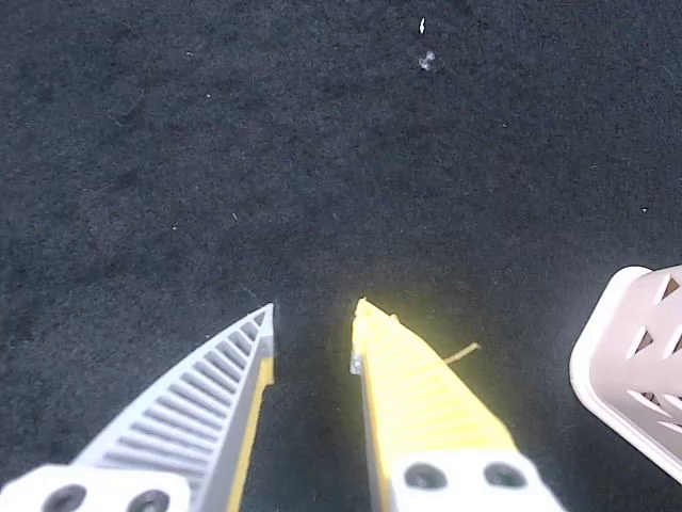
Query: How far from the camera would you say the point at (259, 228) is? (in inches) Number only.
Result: 7.6
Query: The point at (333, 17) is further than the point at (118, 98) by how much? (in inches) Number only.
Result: 1.1
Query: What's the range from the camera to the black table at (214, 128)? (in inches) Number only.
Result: 7.7
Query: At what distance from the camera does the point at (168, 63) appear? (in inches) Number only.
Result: 7.8
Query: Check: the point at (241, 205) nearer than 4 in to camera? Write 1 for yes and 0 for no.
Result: 0
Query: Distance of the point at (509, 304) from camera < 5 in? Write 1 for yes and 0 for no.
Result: 0
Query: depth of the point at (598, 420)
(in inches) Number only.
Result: 8.2
